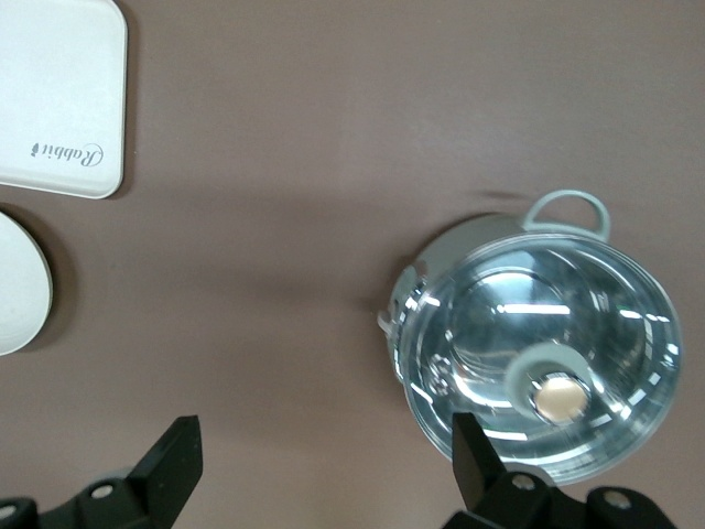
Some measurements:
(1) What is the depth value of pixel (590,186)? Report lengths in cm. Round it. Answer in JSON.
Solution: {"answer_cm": 46}
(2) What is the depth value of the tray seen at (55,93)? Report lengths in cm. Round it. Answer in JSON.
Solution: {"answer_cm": 48}
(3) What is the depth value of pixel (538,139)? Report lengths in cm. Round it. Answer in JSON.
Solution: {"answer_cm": 46}
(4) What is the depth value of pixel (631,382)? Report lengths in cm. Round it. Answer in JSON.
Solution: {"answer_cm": 40}
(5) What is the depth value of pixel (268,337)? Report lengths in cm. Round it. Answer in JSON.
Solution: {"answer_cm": 53}
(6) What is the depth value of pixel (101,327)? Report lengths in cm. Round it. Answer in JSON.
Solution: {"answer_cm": 54}
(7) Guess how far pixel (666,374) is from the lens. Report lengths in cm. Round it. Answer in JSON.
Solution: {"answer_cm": 37}
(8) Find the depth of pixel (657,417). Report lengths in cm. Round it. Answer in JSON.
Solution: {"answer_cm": 38}
